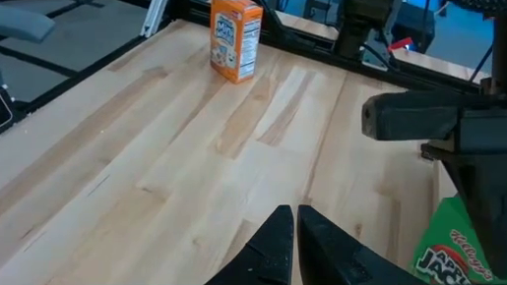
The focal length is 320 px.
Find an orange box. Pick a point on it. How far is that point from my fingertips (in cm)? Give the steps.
Where the fingertips would meet: at (301, 222), depth: about 10.9 cm
Orange box: at (235, 12), depth: about 47.1 cm
Ahead = object depth - fingertip depth = 47.1 - 10.9 = 36.2 cm
Right of the fingertips: about -6.2 cm
Down from the fingertips: about -24.9 cm
Straight-line distance = sqrt(ahead^2 + right^2 + down^2) = sqrt(36.2^2 + (-6.2)^2 + (-24.9)^2) = 44.4 cm
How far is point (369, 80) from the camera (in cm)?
62.5
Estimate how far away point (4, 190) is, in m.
0.338
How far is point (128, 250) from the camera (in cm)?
31.3
